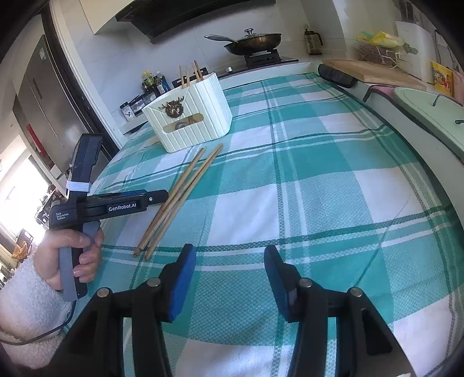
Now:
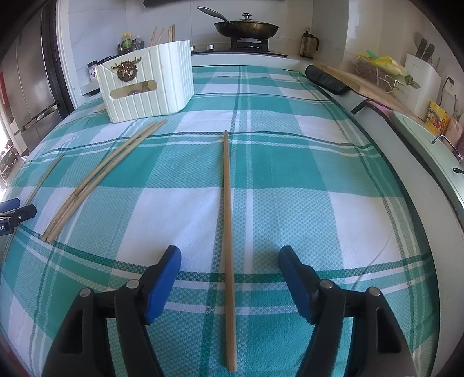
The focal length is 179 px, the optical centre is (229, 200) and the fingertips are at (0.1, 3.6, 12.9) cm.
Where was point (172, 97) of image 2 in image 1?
[218, 123]
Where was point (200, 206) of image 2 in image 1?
[264, 198]
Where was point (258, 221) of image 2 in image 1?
[305, 200]
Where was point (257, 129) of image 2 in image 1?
[292, 136]
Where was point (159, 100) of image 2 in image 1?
[208, 128]
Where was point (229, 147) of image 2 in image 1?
[275, 155]
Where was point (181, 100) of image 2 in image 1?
[225, 125]
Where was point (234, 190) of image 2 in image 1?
[285, 184]
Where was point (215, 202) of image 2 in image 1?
[274, 193]
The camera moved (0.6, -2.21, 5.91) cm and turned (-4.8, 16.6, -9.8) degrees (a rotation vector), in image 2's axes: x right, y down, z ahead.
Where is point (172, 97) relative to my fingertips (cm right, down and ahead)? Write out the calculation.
In image 1: (218, 123)
Lens distortion: too large to triangulate
Depth by eye ≈ 23.8 cm
Right of the camera ≈ -8.9 cm
Down from the camera ≈ -16.3 cm
From the fingertips = (right, down, depth) - fingertips = (-8.9, -16.3, 23.8) - (0.1, 3.6, 12.9) = (-9.0, -19.9, 10.9) cm
Is that point where the fingertips would close? no
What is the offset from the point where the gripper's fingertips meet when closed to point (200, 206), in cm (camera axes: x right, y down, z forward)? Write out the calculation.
In image 1: (264, 198)
Lens distortion: small
With the camera's turn undone = (264, 198) rotated by (4.8, -16.6, 9.8) degrees = (213, 185)
Shift in y = 185 - 206 = -21 px
Pixels from centre = 185 - 200 = -15 px
Depth = (focal length * move down - pixels from centre * move ahead) / shift = (179 * (-2.21) - (-15) * 5.91) / (-21) = (-395.59 - (-88.65)) / (-21) = -306.94 / (-21) = 14.6 cm
Right of the camera = (x - centre x) * depth / focal length = (200 - 229) * 14.6 / 179 = -2.4 cm
Down from the camera = (y - centre y) * depth / focal length = (206 - 200) * 14.6 / 179 = 0.5 cm
From the fingertips = (right, down, depth) - fingertips = (-2.4, 0.5, 14.6) - (0.1, 3.6, 12.9) = (-2.5, -3.1, 1.7) cm
Is that point where the fingertips would close? no
